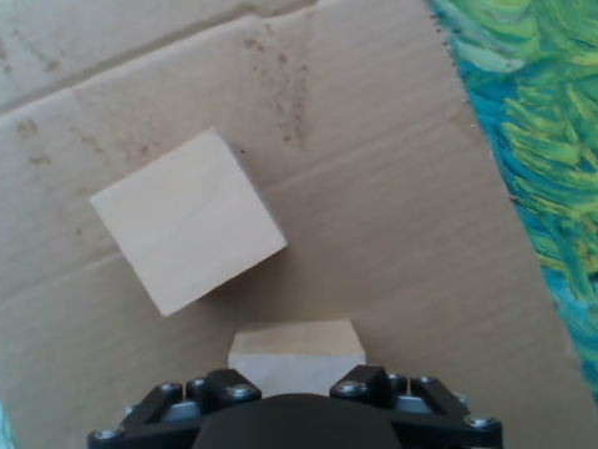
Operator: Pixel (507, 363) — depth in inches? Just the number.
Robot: 12.0
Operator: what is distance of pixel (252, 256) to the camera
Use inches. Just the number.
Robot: 9.3
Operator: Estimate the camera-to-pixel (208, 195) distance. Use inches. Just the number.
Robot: 9.3
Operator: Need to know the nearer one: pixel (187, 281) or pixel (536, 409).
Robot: pixel (187, 281)
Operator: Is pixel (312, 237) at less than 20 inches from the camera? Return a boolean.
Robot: true
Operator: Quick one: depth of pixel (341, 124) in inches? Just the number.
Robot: 11.6
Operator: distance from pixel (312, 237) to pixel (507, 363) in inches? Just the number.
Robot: 5.0
